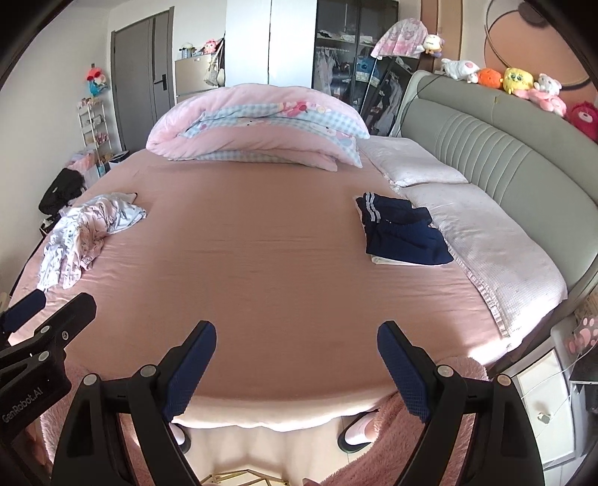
what is distance of the spot at (x=412, y=117) to the camera
[cm]

113.8 centimeters.

Give the depth of the spot at (x=328, y=77) relative to the camera. [cm]

159.4 centimeters.

checking depth order, the spot at (x=114, y=156) or the spot at (x=160, y=177) nearer the camera?

The spot at (x=160, y=177).

Looking at this photo, what's the depth of the spot at (x=309, y=156) (cm)?

84.1 centimeters.

